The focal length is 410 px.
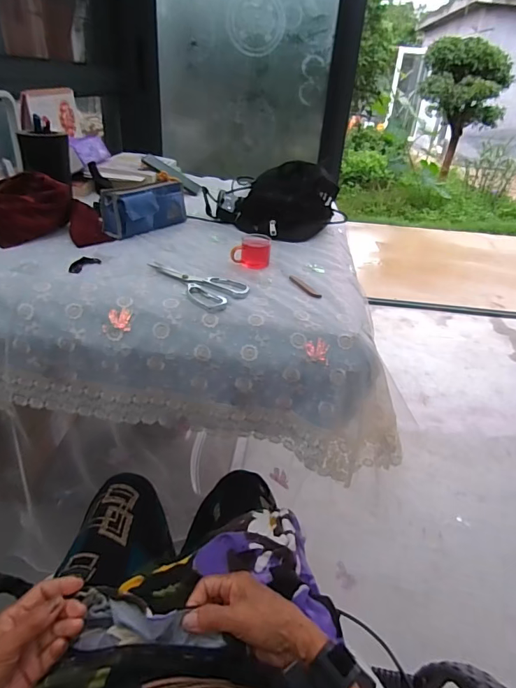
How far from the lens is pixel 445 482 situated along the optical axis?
1.318 m

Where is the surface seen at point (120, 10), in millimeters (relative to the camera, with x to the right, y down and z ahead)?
(-574, -1398, 1669)

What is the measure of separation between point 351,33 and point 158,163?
117.2 cm

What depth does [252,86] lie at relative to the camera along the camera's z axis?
1.893 metres

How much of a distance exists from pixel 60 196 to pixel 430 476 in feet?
4.223

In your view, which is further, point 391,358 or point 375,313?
point 375,313

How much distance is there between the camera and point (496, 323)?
84.83 inches

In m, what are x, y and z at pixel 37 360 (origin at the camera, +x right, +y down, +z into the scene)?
(-0.323, 0.023, 0.619)

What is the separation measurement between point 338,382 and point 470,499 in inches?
38.29

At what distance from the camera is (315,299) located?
26.24 inches

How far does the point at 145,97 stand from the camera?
1.872m

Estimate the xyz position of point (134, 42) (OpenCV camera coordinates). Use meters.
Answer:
(-0.538, -1.324, 1.750)

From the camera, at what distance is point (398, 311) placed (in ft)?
7.354

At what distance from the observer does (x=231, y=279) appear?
0.688m

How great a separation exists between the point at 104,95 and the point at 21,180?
4.416ft

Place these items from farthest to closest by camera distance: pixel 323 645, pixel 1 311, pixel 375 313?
pixel 375 313 → pixel 1 311 → pixel 323 645

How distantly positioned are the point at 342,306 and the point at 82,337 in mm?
394

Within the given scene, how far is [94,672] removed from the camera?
1.341 feet

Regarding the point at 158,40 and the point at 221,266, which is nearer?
the point at 221,266

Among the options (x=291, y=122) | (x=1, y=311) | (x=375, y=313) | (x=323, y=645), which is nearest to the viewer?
(x=323, y=645)

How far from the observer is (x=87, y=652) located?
443mm

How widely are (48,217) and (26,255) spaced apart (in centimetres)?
11.0

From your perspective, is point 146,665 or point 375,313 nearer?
point 146,665
